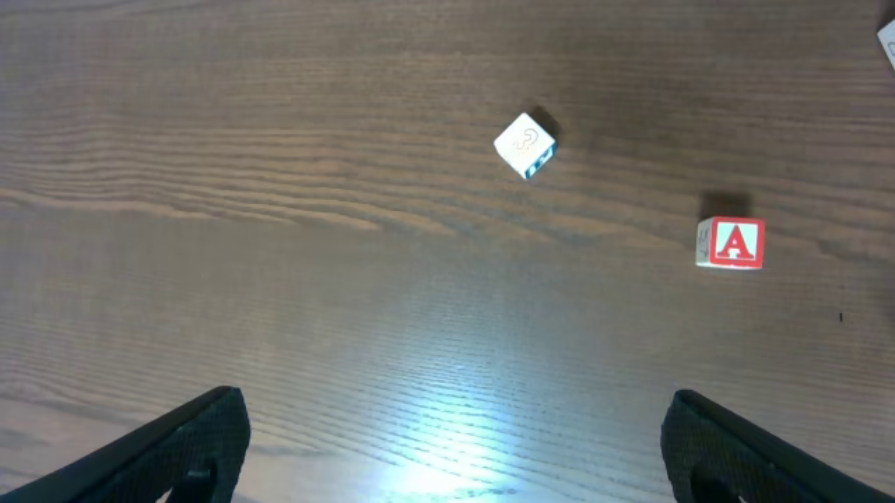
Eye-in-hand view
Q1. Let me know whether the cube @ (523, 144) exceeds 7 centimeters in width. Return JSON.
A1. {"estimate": false}

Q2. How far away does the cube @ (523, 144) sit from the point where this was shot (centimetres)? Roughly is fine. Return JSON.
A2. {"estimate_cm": 31}

